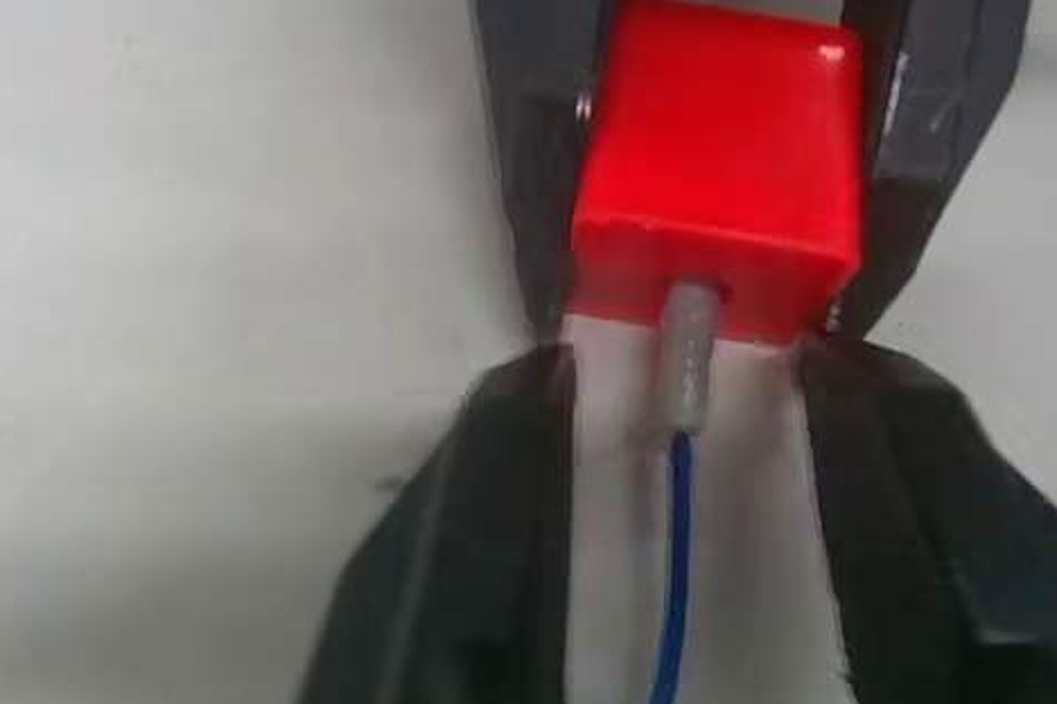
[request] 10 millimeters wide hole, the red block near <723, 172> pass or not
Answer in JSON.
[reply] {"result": false}
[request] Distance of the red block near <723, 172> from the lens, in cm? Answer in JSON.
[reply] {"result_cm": 9.1}
